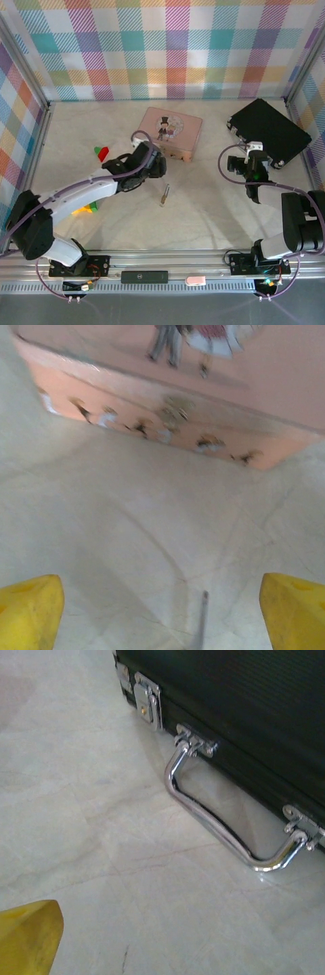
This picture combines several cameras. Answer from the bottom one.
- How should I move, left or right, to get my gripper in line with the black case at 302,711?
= right
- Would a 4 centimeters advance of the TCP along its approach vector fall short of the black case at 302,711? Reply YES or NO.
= YES
